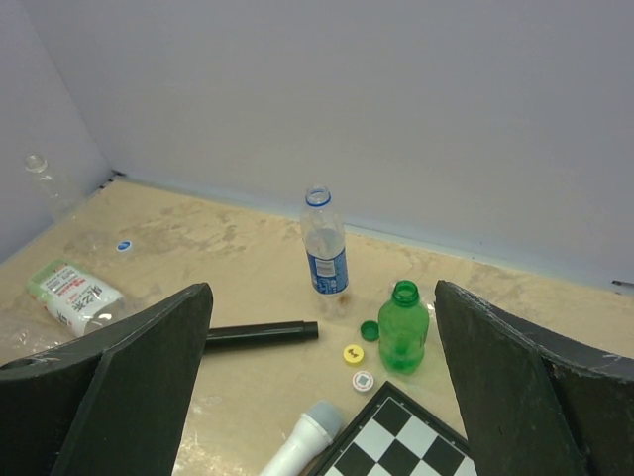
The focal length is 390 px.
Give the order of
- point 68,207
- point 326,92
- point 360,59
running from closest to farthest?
1. point 360,59
2. point 326,92
3. point 68,207

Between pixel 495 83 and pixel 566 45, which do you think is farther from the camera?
pixel 495 83

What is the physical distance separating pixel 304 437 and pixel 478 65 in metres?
0.503

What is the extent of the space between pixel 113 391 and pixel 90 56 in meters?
0.891

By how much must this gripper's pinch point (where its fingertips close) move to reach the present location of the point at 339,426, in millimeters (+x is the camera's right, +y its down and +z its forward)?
(19, 201, 315)

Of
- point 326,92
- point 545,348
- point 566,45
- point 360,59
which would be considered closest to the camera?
point 545,348

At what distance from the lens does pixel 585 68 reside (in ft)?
1.474

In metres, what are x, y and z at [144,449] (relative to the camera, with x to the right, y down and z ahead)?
(-0.045, 0.051, 0.095)

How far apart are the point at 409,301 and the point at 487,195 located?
0.277 meters

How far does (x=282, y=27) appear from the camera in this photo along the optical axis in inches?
22.21

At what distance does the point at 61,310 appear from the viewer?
57.5 cm

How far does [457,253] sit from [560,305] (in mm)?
177

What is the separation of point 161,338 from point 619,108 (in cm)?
56.6

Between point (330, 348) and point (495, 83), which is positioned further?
point (330, 348)

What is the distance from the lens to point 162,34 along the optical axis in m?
0.656

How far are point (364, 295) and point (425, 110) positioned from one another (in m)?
0.297

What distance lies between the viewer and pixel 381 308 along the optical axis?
476 millimetres

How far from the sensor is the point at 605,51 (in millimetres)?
431

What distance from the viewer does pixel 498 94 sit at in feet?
1.661

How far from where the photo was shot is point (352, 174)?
69.4 centimetres

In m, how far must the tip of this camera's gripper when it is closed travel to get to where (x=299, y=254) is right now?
0.570

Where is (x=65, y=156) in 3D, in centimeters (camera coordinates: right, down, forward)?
(-60.1, -20.4, 89.5)

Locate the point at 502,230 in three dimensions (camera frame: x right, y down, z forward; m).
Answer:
(0.296, -0.022, 0.645)

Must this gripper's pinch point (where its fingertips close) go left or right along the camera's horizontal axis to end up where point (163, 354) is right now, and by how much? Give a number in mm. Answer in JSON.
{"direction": "left", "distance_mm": 43}

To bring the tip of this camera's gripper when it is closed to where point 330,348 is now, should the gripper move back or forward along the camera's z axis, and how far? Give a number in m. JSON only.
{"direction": "forward", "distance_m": 0.423}

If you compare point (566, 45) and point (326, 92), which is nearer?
point (566, 45)

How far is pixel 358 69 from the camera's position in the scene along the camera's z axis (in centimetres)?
56.2
